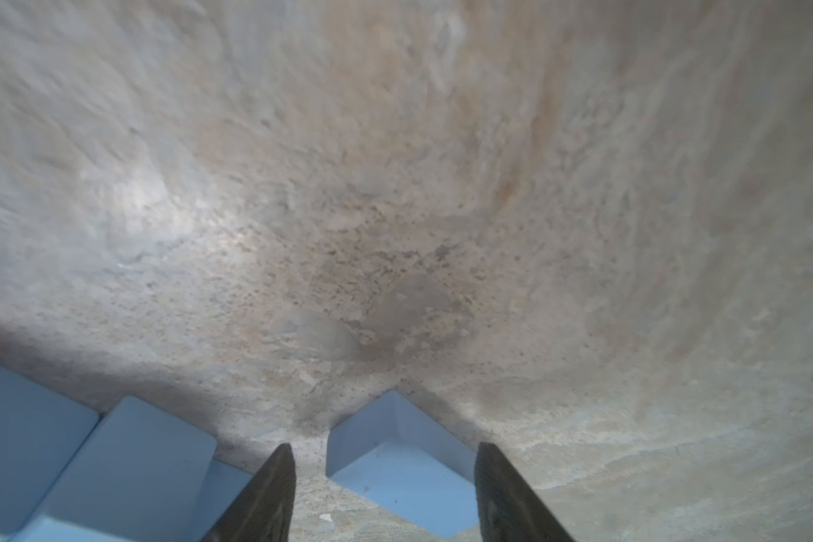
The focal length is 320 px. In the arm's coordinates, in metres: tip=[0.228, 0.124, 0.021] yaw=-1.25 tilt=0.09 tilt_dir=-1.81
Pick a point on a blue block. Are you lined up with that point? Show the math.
Blue block: pixel (396, 458)
Where the gripper would land: (386, 458)
Gap right in the picture ≈ 0.003 m
Gap up in the picture ≈ 0.001 m
Picture right, in the arm's axes = (cos(yaw), sin(yaw)) = (cos(-1.25), sin(-1.25)) = (0.315, -0.949)
Picture up, in the arm's axes = (-sin(yaw), cos(yaw)) = (0.949, 0.315)
Move = gap right × picture right + gap up × picture up = 0.003 × (0.315, -0.949) + 0.001 × (0.949, 0.315) = (0.002, -0.003) m
Target = tip + move = (0.228, 0.124) + (0.002, -0.003) = (0.230, 0.121) m
Length of the move = √(0.002² + (-0.003)²) = 0.004 m
Lined up (within 0.02 m)? 0.004 < 0.02, so yes
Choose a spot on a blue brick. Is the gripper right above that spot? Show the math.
Blue brick: pixel (124, 492)
Where the gripper would land: (386, 458)
Gap right in the picture ≈ -0.067 m
Gap up in the picture ≈ 0.008 m (measured parallel to the ground, though from here the point appears below the landing spot)
Picture right, in the arm's axes = (cos(yaw), sin(yaw)) = (cos(-1.25), sin(-1.25)) = (0.315, -0.949)
Picture up, in the arm's axes = (-sin(yaw), cos(yaw)) = (0.949, 0.315)
Move = gap right × picture right + gap up × picture up = -0.067 × (0.315, -0.949) + 0.008 × (0.949, 0.315) = (-0.014, 0.066) m
Target = tip + move = (0.228, 0.124) + (-0.014, 0.066) = (0.214, 0.190) m
Length of the move = √((-0.014)² + 0.066²) = 0.067 m
Lined up (within 0.02 m)? 0.067 ≥ 0.02, so no
